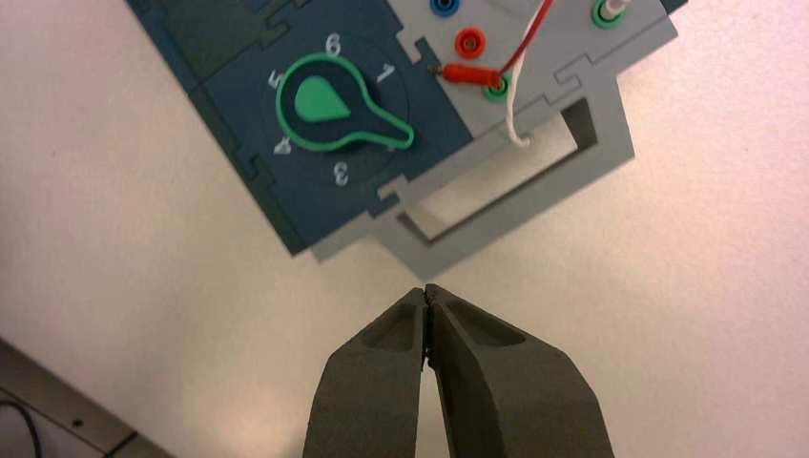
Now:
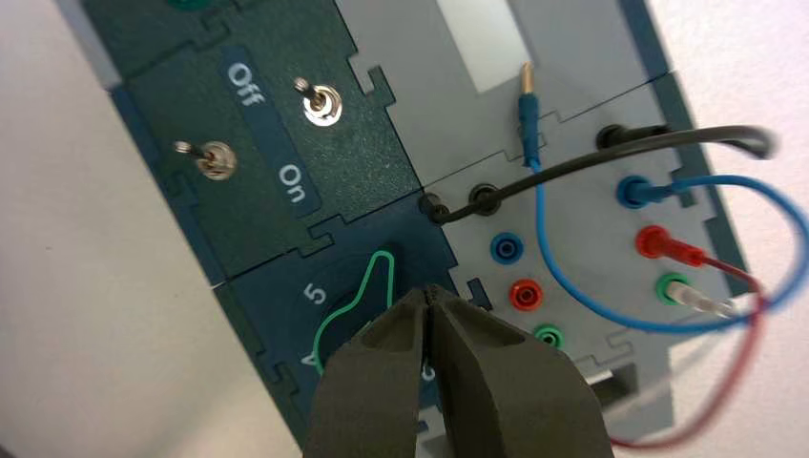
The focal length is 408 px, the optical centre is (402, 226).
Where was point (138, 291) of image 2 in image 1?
[140, 182]
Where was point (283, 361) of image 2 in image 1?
[258, 153]
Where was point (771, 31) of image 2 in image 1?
out of view
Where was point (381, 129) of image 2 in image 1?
out of view
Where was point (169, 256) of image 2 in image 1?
[164, 143]
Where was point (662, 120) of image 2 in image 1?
out of view
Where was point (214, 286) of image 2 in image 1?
[186, 92]
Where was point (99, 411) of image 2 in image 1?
[116, 310]
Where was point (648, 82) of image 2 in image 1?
out of view
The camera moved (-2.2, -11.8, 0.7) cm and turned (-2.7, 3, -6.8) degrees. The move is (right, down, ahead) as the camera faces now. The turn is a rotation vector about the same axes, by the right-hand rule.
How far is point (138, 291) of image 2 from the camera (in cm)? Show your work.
In image 1: (140, 182)
Lens distortion: small
Without the rotation = (140, 182) rotated by (2.7, -3, 6.8) degrees = (115, 127)
Shift in y = 127 - 291 = -164 px
Pixels from centre = 127 - 226 = -99 px
Depth = (focal length * move down - pixels from centre * move ahead) / shift = (408 * (-11.8) - (-99) * 0.7) / (-164) = (-4814.4 - (-69.3)) / (-164) = -4745.1 / (-164) = 28.9 cm
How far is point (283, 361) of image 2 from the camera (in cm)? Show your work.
In image 1: (258, 153)
Lens distortion: small
Without the rotation = (258, 153) rotated by (2.7, -3, 6.8) degrees = (243, 113)
Shift in y = 113 - 361 = -248 px
Pixels from centre = 113 - 226 = -113 px
Depth = (focal length * move down - pixels from centre * move ahead) / shift = (408 * (-11.8) - (-113) * 0.7) / (-248) = (-4814.4 - (-79.1)) / (-248) = -4735.3 / (-248) = 19.1 cm
